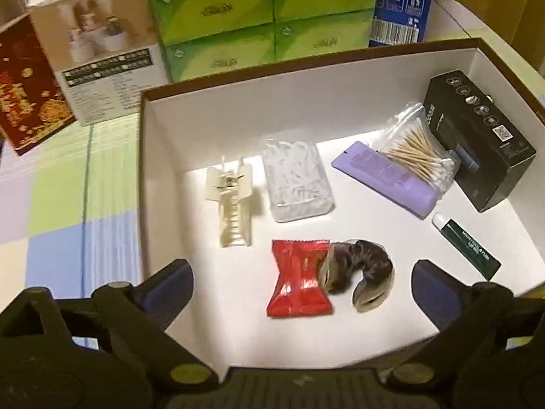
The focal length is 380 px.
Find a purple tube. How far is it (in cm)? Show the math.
Location: (371, 168)
Endpoints: (378, 192), (395, 163)
Apparent size = sqrt((395 - 378)**2 + (192 - 163)**2) = 34 px
True size ~ 3.4 cm
Distance = focal length * true size / apparent size = 380 * 3.4 / 34 = 38.0 cm
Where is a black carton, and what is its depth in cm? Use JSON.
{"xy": [462, 117], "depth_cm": 34.2}
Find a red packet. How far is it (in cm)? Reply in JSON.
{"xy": [297, 295], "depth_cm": 29.2}
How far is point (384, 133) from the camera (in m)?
0.411
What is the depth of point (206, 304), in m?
0.307
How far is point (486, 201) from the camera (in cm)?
34.5
